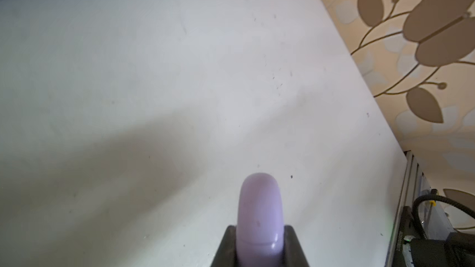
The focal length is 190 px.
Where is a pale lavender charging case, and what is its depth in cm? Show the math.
Location: (259, 222)
Endpoints: (235, 233), (283, 235)
Span in the image = √((283 - 235)² + (235 - 233)²) = 48 px
Real span ≈ 1.9 cm
Distance = focal length × real span / span in the image = 190 × 1.9 / 48 = 7.5 cm
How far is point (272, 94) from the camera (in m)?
0.271
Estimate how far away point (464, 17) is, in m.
0.401
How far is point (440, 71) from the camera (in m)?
0.456
